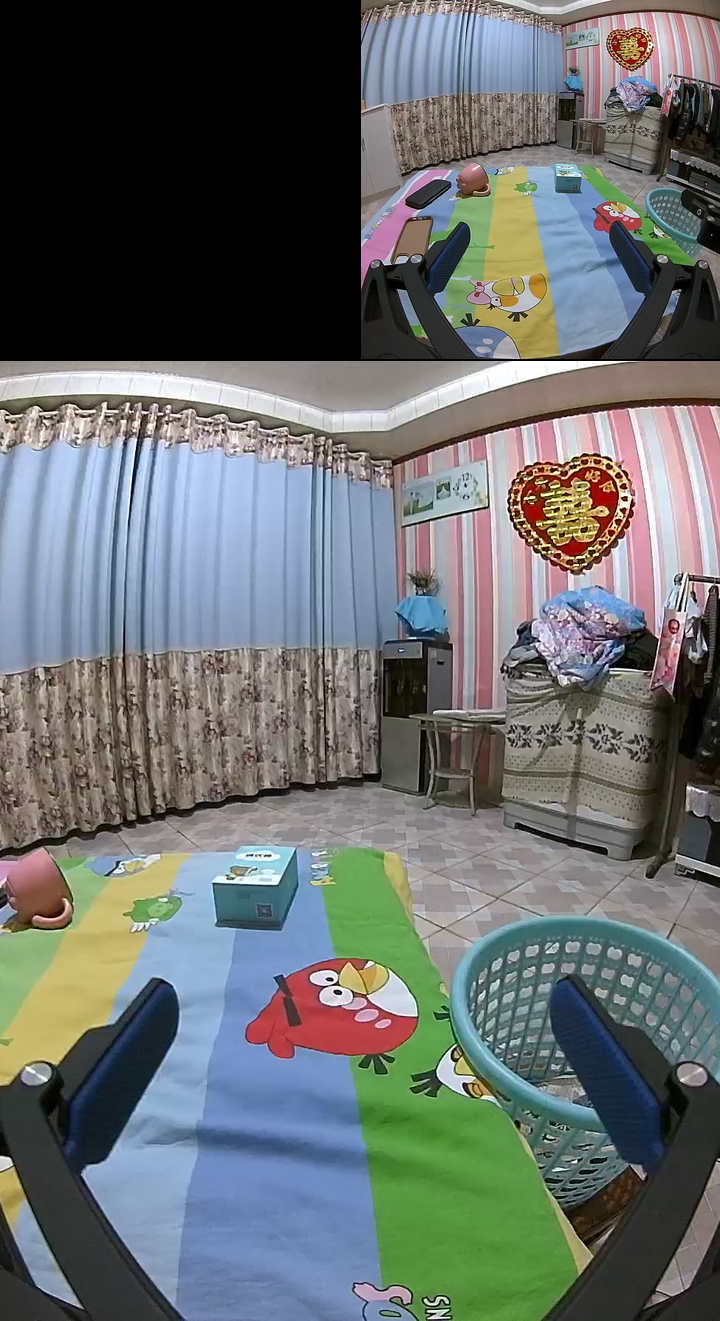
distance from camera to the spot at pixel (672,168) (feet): 5.5
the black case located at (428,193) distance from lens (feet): 1.3
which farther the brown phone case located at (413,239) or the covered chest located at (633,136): covered chest
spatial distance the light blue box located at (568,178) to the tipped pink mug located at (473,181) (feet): 0.8
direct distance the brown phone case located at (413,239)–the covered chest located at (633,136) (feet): 7.5
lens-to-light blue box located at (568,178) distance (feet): 1.5
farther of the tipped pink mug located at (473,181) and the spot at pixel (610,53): spot at pixel (610,53)
